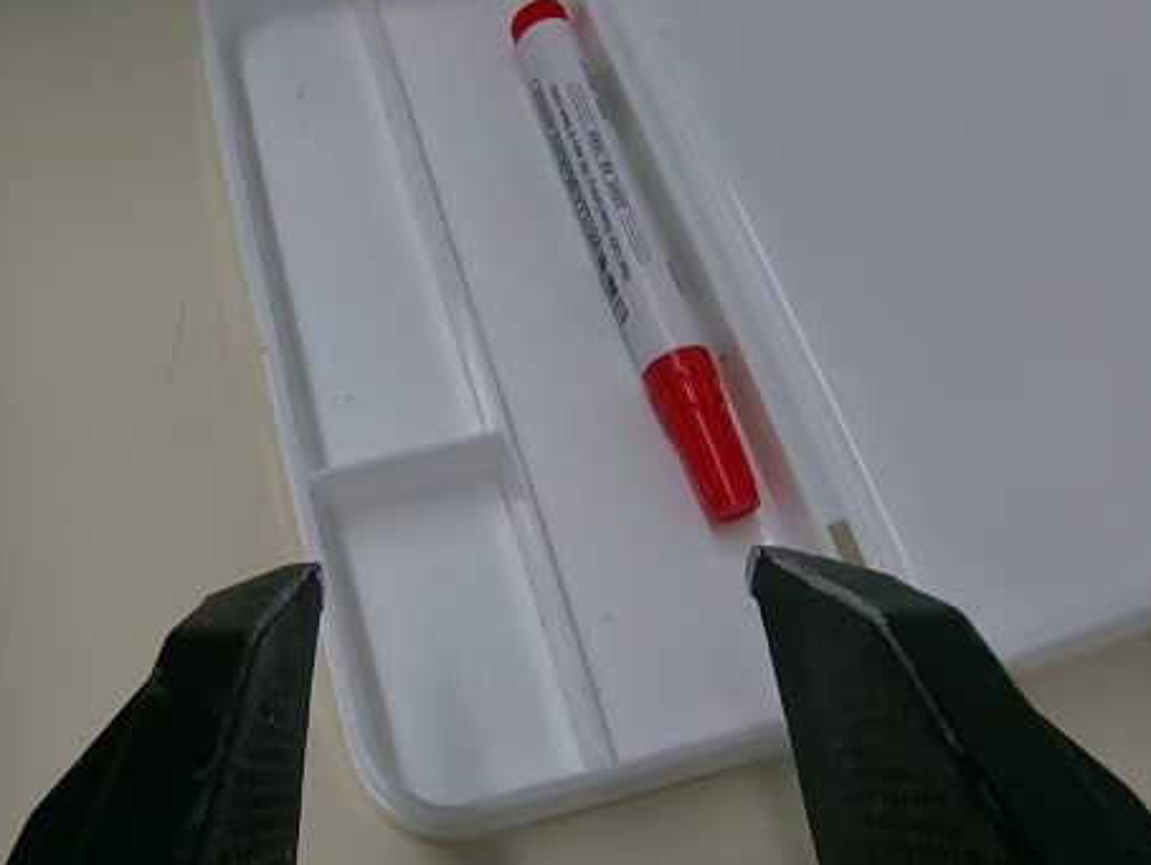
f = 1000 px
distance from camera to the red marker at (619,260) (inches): 8
